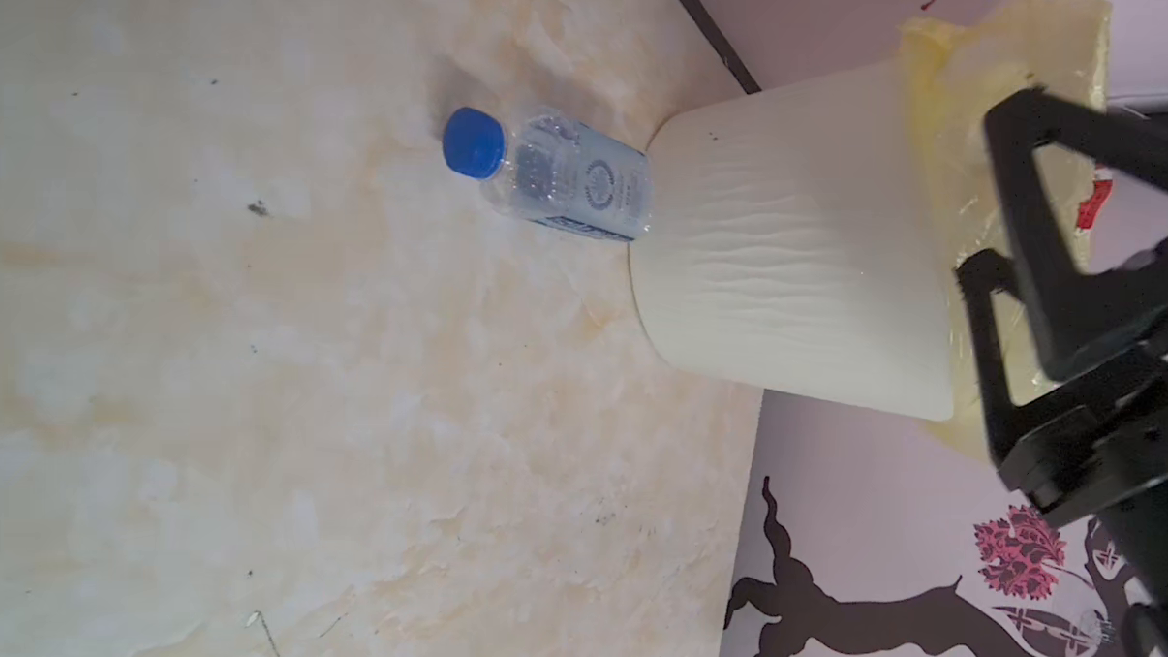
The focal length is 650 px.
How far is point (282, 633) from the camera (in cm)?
32.4
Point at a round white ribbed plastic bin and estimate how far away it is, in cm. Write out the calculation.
Location: (788, 279)
Edges: (745, 96), (820, 398)
Size in the image = sqrt((820 - 745)**2 + (398 - 96)**2) = 311 px
Physical size ~ 21.8 cm
Depth = focal length * physical size / size in the image = 650 * 21.8 / 311 = 45.6 cm
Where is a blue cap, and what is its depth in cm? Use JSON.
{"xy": [472, 134], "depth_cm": 34.3}
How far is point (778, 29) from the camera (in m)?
0.64
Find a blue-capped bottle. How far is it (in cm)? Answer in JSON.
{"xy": [556, 173], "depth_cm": 37.0}
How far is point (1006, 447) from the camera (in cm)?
24.9
